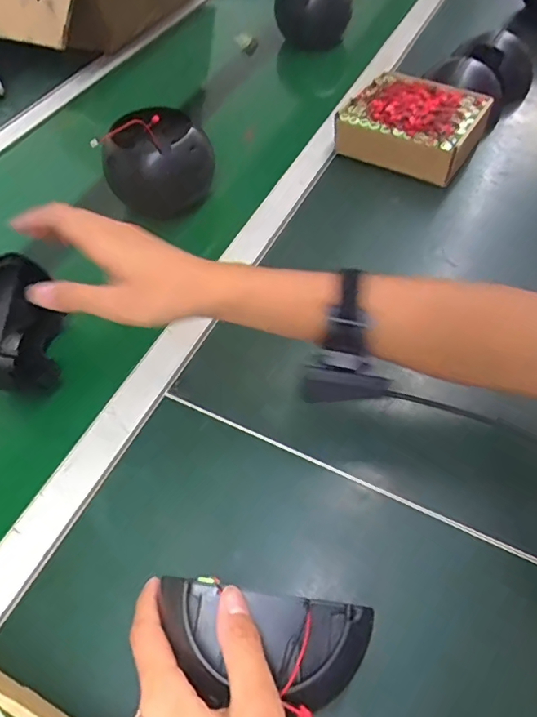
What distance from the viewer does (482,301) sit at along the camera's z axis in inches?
12.72

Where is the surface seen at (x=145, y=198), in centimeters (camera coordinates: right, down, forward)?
(-15.3, -19.9, 60.3)

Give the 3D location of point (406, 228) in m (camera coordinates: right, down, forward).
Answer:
(0.197, -0.185, 0.690)

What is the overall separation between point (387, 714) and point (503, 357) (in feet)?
0.817

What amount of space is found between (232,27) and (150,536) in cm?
124.6

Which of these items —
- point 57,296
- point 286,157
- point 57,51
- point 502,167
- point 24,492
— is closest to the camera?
point 57,296

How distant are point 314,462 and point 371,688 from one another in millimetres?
165

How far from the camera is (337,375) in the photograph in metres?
0.377

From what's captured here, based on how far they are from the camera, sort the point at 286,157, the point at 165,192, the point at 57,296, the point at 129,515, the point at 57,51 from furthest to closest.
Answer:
1. the point at 286,157
2. the point at 57,51
3. the point at 165,192
4. the point at 129,515
5. the point at 57,296

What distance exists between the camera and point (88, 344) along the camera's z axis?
0.488 m

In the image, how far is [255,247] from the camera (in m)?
0.607

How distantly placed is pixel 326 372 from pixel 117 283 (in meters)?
0.172

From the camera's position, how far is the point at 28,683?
33.2 cm

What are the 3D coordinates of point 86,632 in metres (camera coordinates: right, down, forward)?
(-0.131, 0.197, 0.350)

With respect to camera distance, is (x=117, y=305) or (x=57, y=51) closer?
(x=117, y=305)

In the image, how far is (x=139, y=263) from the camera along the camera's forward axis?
14.18 inches

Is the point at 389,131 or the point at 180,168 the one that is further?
the point at 389,131

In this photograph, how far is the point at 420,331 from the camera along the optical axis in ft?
1.126

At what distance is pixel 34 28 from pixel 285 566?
0.938 metres

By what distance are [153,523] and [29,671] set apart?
0.124 meters

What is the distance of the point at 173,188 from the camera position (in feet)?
1.886

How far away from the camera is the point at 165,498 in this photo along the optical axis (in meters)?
0.405

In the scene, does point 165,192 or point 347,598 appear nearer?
point 347,598
